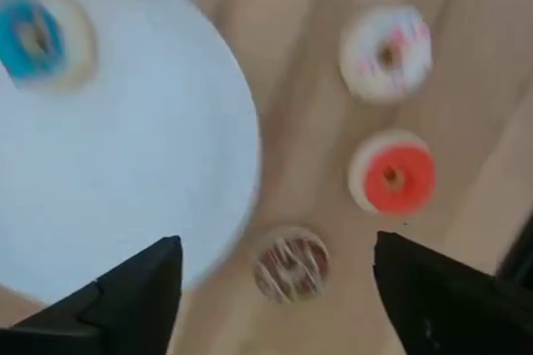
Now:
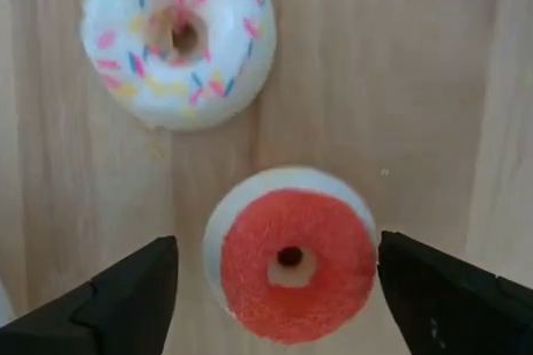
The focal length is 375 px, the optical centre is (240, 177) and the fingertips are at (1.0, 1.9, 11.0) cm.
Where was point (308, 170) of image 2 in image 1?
[415, 135]
